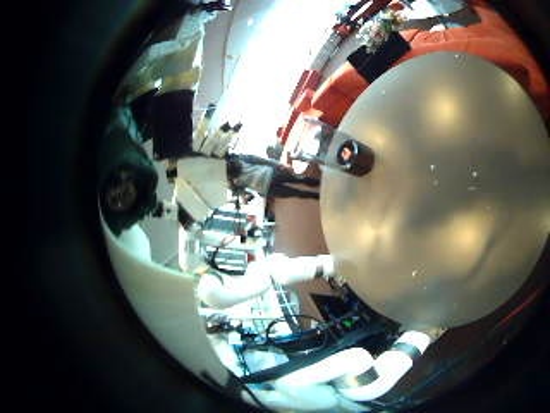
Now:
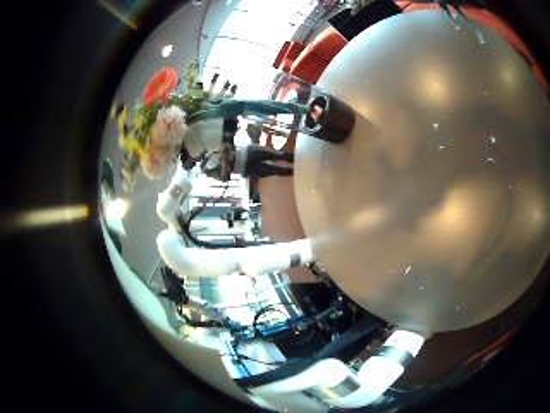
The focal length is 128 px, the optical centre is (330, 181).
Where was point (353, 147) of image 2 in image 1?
[373, 179]
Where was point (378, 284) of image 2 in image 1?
[392, 291]
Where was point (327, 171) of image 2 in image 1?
[351, 198]
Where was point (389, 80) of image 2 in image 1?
[402, 127]
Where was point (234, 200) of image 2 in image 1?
[248, 217]
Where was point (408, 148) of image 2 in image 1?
[415, 184]
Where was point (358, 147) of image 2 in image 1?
[377, 181]
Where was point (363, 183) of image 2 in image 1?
[381, 209]
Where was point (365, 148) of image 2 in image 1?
[383, 182]
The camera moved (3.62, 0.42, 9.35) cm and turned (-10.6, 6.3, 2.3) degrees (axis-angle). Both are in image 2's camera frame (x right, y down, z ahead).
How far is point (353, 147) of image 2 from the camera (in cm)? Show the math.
In image 1: (373, 179)
Lens distortion: small
Corrected for the turn = (373, 179) rotated by (10.6, -6.3, -2.3) degrees = (358, 154)
Disparity in y = 154 − 147 = 7 px, too small to triangulate
Estimated depth ≈ 31.6 cm
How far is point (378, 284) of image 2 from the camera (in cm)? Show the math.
In image 1: (392, 291)
Lens distortion: too large to triangulate
Estimated depth ≈ 23.0 cm
